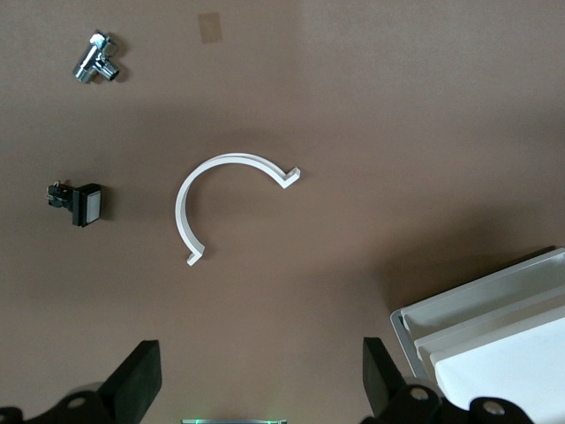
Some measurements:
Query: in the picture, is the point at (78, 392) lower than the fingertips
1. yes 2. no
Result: 1
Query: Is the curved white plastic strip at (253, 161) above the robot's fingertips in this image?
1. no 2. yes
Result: 2
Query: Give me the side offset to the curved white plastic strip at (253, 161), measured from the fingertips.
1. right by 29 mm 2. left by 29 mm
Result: 2
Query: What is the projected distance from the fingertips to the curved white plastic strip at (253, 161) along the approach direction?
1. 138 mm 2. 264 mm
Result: 2
